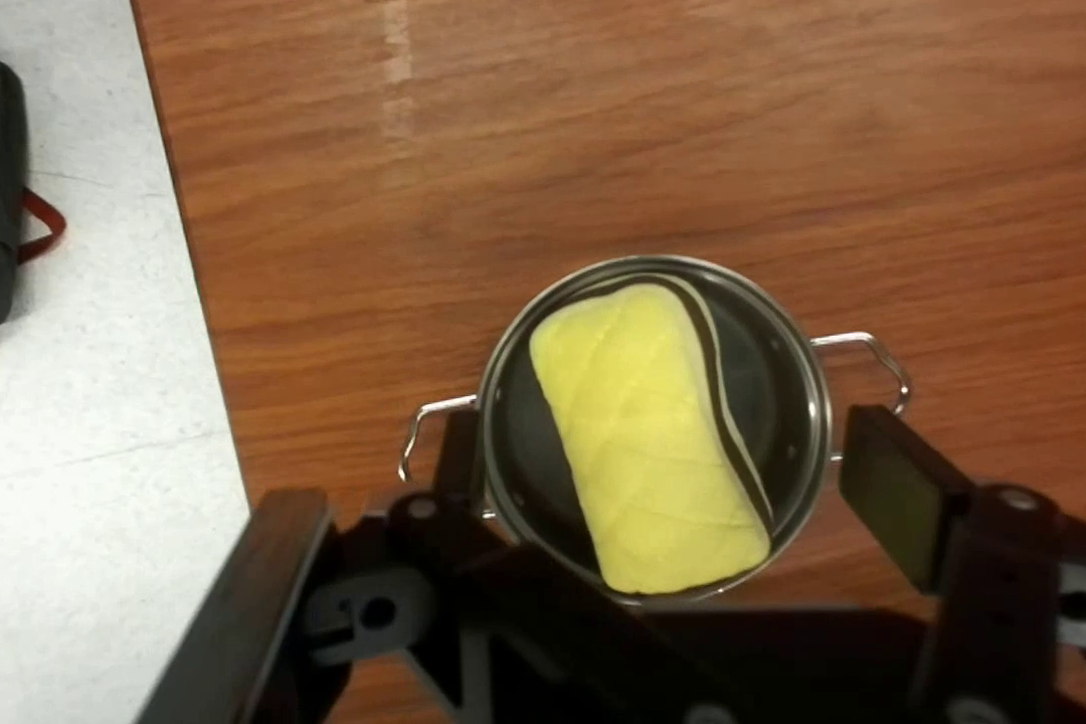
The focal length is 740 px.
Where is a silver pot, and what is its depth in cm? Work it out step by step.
Pixel: (775, 385)
Edges: (504, 333), (814, 506)
Apparent size = sqrt((814 - 504)^2 + (506 - 333)^2) = 355 px
Actual size ≈ 9.6 cm
Depth = focal length * actual size / apparent size = 740 * 9.6 / 355 = 20.0 cm
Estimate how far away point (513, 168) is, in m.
0.221
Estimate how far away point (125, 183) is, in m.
0.964
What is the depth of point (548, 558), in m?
0.097
